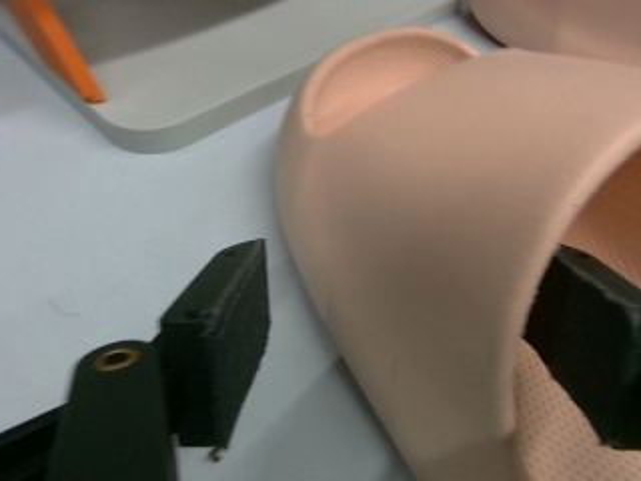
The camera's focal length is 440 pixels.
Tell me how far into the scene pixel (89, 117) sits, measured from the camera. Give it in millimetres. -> 189
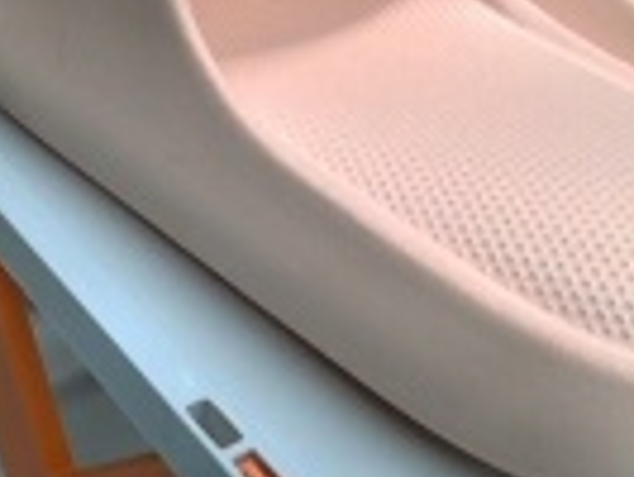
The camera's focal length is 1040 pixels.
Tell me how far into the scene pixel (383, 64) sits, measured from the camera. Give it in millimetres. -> 202
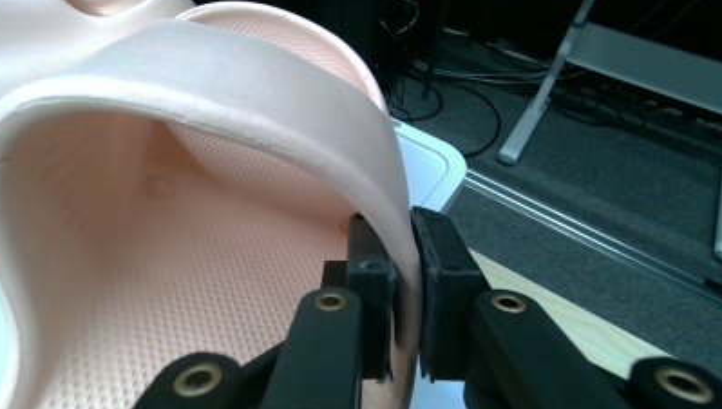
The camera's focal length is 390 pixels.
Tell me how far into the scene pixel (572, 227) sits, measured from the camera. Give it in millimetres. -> 1299
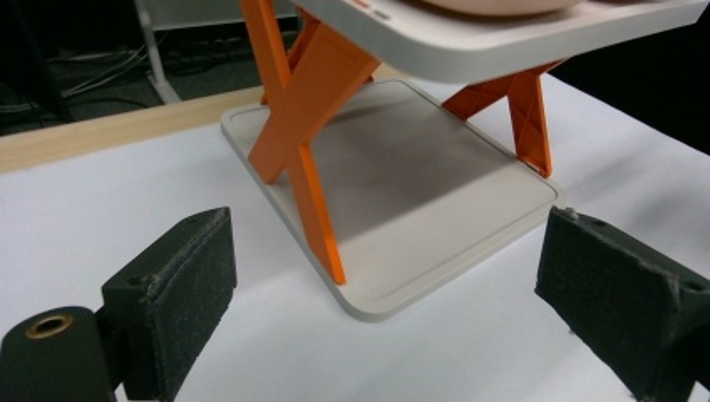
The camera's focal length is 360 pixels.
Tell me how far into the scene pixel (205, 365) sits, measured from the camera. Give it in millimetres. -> 202
